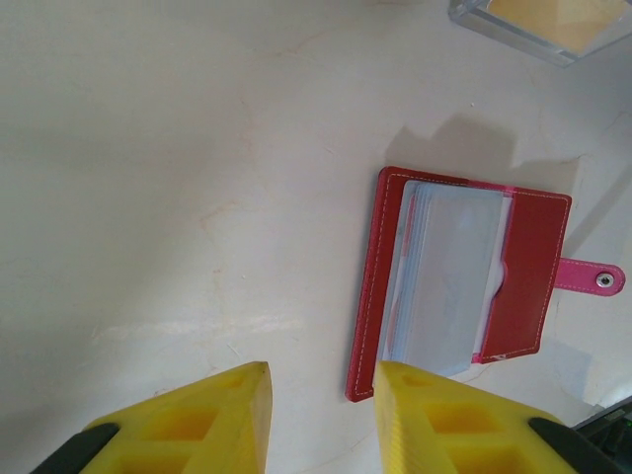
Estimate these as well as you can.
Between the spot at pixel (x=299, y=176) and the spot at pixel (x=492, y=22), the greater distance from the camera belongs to the spot at pixel (x=492, y=22).
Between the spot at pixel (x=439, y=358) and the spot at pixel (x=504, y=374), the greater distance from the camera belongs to the spot at pixel (x=504, y=374).
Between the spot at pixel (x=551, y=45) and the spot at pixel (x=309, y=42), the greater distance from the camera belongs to the spot at pixel (x=551, y=45).
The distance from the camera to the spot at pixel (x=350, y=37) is 14 centimeters.
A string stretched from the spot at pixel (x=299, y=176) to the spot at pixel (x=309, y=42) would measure 4 centimeters.
